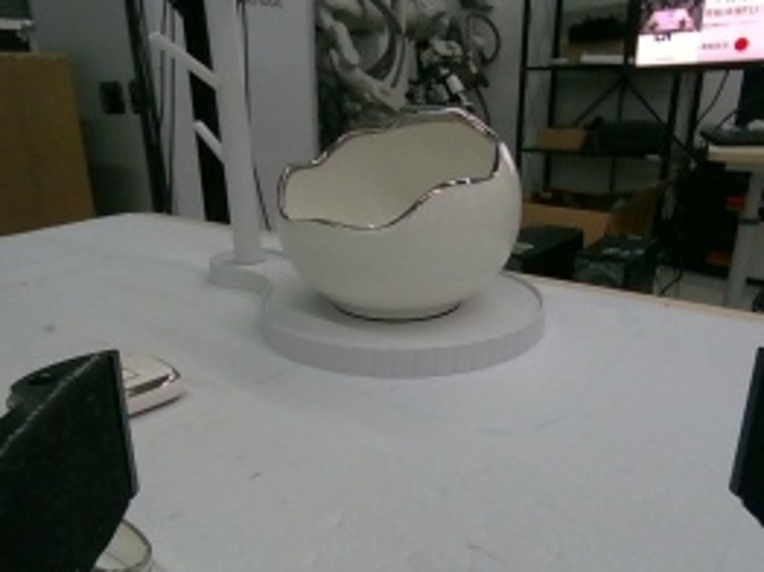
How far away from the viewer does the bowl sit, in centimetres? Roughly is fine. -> 39cm
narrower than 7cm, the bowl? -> Nope
